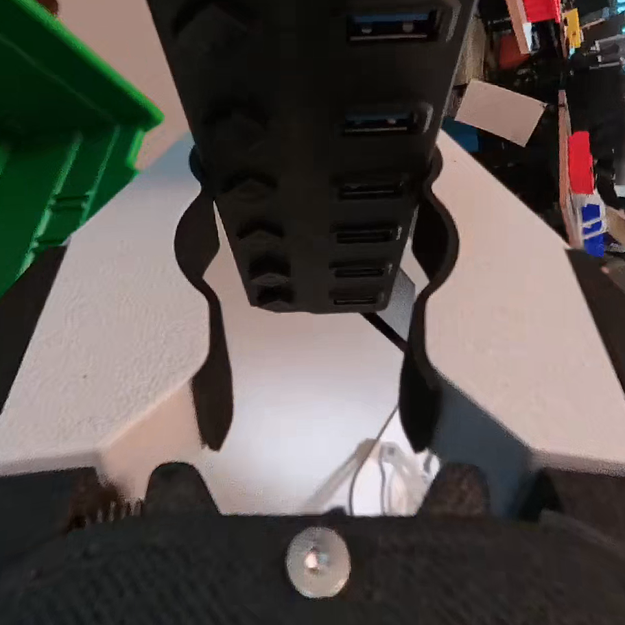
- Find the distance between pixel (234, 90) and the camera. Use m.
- 0.082 m
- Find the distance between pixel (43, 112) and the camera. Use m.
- 0.272 m
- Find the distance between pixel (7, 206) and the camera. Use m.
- 0.290 m
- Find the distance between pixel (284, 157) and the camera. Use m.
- 0.097 m
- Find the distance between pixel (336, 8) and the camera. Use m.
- 0.066 m
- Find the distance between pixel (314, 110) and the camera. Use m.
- 0.085 m
